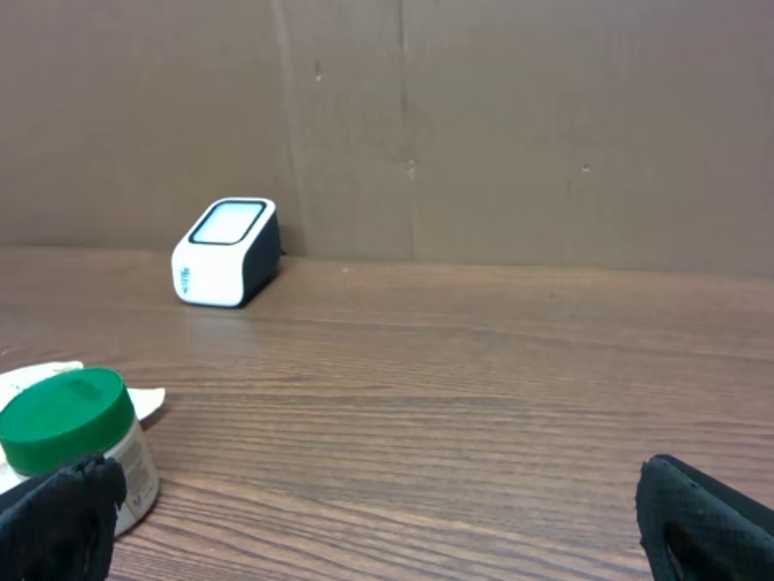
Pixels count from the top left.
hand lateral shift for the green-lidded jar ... 174 mm to the left
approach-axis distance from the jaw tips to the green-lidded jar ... 151 mm
